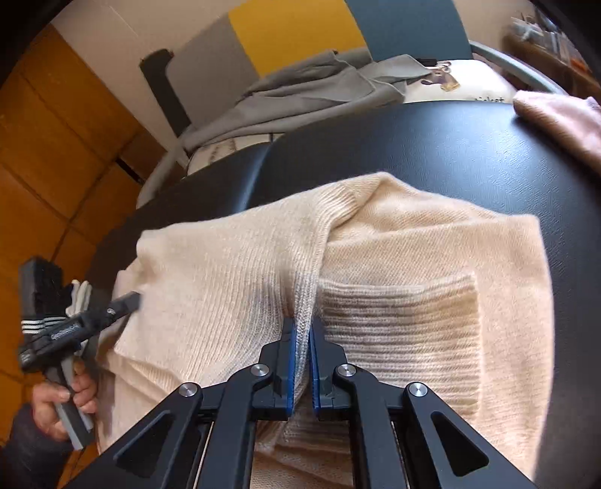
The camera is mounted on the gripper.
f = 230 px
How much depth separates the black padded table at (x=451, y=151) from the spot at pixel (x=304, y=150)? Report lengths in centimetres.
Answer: 9.3
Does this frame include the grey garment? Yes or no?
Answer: Yes.
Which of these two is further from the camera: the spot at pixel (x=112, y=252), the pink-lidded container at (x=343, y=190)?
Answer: Not visible.
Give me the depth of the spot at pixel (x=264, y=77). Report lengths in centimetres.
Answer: 57.0
